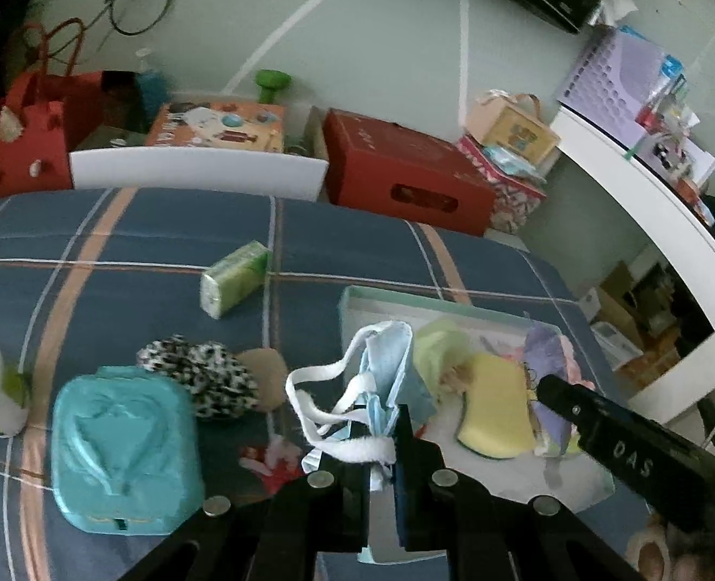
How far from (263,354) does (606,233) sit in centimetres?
154.5

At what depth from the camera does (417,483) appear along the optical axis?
75 mm

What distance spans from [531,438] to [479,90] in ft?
2.607

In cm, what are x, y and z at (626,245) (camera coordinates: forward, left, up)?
(127.4, -136.0, 28.0)

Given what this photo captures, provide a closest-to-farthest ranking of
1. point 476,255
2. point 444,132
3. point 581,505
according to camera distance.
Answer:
1. point 581,505
2. point 476,255
3. point 444,132

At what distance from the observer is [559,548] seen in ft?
0.138

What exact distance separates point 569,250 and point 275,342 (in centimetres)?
136.4

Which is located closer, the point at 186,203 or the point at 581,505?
the point at 581,505

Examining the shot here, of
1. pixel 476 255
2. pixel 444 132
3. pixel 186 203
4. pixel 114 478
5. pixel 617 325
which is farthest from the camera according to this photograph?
pixel 444 132

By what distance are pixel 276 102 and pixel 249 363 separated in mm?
637

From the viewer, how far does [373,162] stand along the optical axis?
21.21 inches

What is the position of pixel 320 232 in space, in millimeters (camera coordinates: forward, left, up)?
(407, 46, 73)

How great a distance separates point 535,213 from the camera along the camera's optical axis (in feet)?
3.367

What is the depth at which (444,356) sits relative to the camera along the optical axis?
0.799 ft

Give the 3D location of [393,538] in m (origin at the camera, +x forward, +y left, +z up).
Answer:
(0.189, -0.024, -0.177)

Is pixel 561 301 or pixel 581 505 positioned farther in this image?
pixel 561 301

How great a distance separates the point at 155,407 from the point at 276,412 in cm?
11.7

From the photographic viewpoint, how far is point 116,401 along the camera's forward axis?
0.125 m

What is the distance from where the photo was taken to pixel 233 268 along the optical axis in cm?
26.1

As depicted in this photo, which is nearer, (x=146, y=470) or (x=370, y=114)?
(x=146, y=470)

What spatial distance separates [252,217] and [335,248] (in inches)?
4.33

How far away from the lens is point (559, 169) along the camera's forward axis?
0.902 metres

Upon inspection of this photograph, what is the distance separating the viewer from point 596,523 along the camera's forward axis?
231mm
